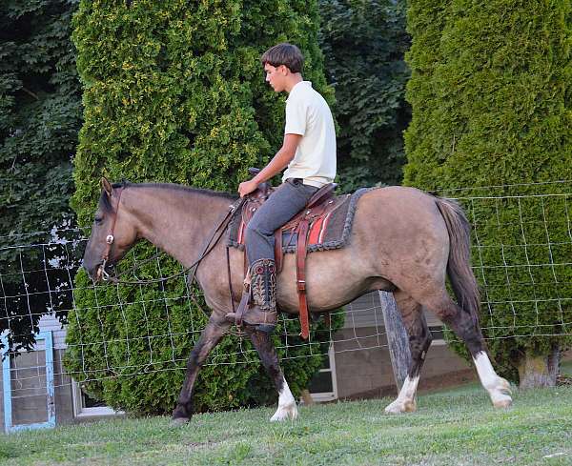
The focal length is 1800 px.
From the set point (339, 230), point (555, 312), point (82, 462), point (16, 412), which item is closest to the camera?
point (82, 462)

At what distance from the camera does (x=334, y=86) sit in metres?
25.1

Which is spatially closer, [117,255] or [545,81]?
[117,255]

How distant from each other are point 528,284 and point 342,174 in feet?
27.2

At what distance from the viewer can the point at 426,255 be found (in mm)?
12414

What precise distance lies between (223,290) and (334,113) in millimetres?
10980

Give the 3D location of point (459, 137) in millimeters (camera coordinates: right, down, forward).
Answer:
(1729, -948, 17844)

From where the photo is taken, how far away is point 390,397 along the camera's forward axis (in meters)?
17.0

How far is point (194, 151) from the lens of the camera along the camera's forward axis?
681 inches

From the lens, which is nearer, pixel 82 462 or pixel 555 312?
pixel 82 462

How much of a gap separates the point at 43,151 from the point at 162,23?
5249 mm

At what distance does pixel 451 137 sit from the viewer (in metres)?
17.9

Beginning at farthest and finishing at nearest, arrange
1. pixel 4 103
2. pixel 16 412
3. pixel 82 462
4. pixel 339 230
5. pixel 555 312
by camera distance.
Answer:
pixel 16 412, pixel 4 103, pixel 555 312, pixel 339 230, pixel 82 462

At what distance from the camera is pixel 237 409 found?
17344 millimetres

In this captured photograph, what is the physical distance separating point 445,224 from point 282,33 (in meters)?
6.09

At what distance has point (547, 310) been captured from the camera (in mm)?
16750

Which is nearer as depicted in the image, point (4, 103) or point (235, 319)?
point (235, 319)

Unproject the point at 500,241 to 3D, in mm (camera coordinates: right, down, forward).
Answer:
(2027, 81, 17000)

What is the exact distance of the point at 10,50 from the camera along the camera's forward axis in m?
22.8

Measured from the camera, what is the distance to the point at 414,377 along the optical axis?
522 inches

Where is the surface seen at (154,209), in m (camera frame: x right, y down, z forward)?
(-1.03, -0.19, 14.14)

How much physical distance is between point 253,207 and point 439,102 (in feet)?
17.4

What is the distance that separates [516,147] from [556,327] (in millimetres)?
1745
